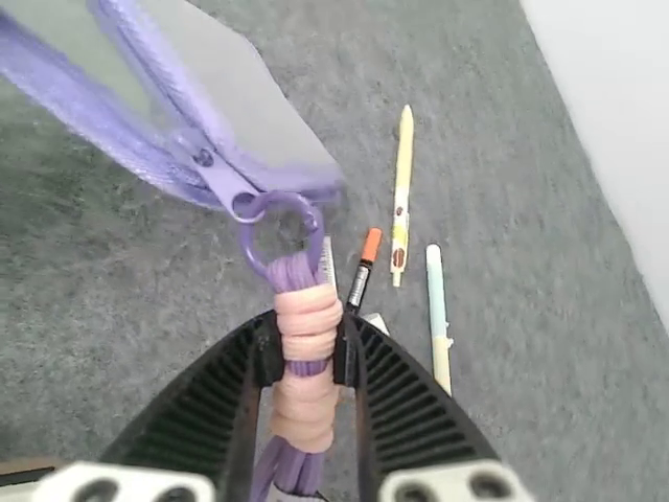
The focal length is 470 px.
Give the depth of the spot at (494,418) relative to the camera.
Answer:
39.0 cm
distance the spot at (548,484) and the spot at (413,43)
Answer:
39.5 cm
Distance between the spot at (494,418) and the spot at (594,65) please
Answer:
33.2 cm
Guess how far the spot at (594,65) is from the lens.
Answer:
43.9 cm
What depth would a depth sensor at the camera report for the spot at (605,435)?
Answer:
44.3 cm
